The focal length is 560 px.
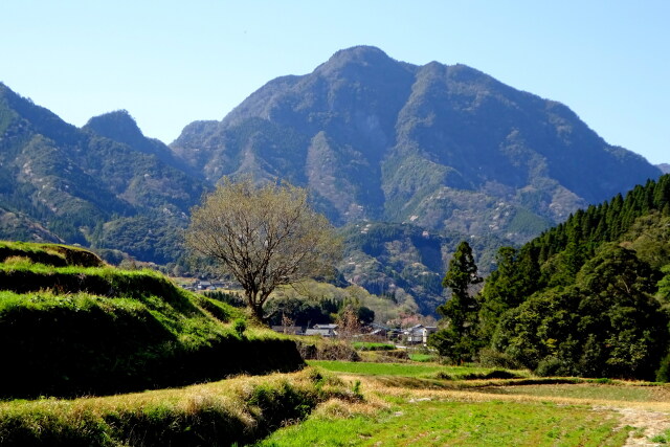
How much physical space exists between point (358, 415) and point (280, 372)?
7.10 metres

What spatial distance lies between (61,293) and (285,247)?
36.1m

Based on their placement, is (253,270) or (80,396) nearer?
(80,396)

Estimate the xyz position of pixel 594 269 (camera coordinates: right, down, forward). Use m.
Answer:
(32.77, 5.83, 71.44)

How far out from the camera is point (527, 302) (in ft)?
244

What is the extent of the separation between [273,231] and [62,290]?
112ft

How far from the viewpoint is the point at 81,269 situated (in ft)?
81.2

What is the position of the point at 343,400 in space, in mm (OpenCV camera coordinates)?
(437, 8697, 27766)

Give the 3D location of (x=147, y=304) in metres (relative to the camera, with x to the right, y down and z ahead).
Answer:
(-8.44, 3.62, 25.38)

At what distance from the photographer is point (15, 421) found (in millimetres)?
12367

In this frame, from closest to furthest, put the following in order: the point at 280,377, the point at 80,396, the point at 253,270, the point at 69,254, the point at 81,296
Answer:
1. the point at 80,396
2. the point at 81,296
3. the point at 280,377
4. the point at 69,254
5. the point at 253,270

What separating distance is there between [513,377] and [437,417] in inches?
1591

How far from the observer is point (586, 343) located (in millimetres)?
66562

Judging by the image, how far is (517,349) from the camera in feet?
237

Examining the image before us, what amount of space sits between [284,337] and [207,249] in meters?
24.0

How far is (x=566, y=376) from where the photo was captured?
65938 mm

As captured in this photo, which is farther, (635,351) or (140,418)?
(635,351)

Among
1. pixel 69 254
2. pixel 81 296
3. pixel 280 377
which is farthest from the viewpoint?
pixel 69 254

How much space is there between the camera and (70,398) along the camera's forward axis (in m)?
16.1

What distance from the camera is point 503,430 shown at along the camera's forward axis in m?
23.7

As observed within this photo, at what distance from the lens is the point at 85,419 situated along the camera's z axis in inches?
542

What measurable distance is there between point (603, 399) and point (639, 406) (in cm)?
1015

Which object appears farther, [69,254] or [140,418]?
[69,254]
